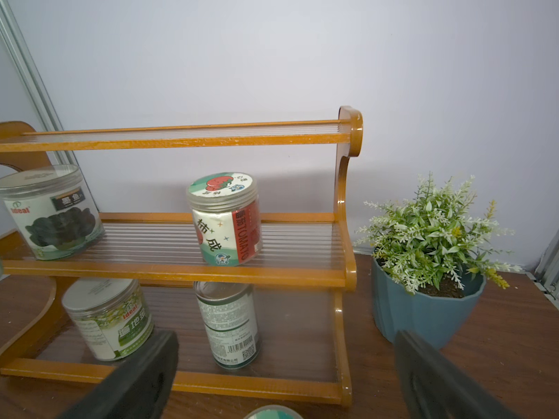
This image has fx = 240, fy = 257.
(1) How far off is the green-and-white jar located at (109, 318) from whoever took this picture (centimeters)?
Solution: 30.5
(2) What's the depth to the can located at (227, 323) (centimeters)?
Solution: 28.2
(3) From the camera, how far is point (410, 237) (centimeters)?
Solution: 29.6
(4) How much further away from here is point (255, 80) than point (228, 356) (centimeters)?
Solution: 16.3
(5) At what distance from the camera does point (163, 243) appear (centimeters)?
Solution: 33.4
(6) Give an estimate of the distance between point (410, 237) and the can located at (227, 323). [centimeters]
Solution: 24.6
